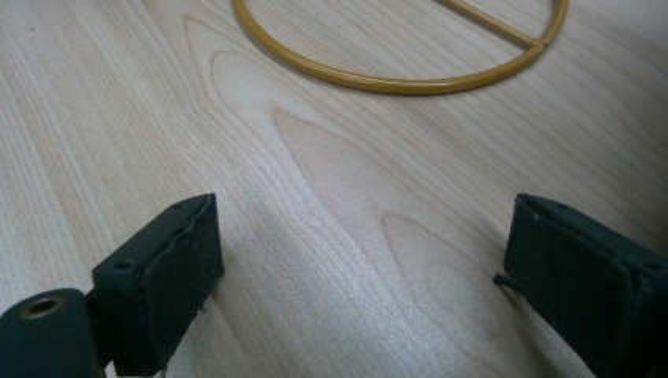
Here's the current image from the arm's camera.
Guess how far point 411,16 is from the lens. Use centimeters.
16.3 cm

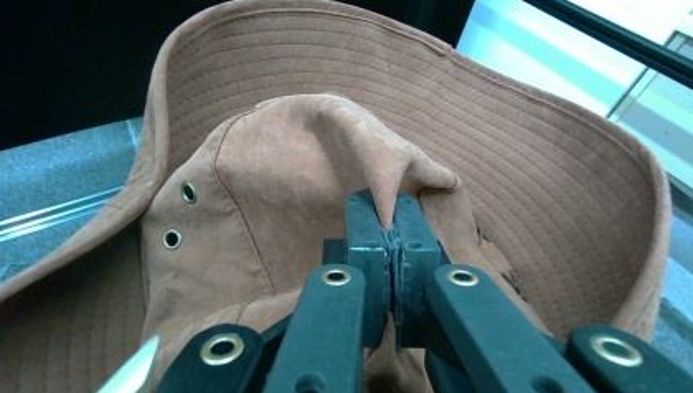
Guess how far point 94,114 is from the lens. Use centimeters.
126.6 cm

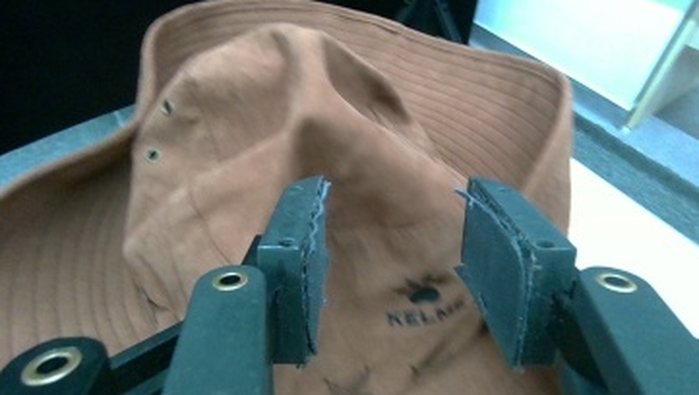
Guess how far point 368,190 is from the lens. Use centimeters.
14.9 cm

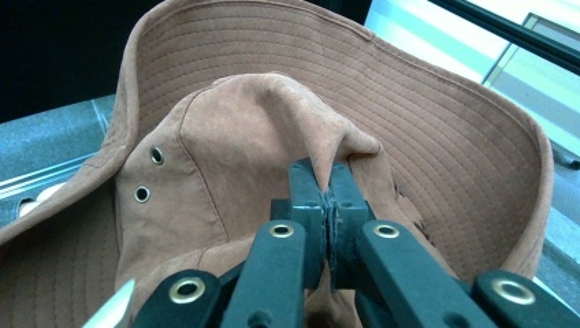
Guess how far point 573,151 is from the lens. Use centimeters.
113.2 cm

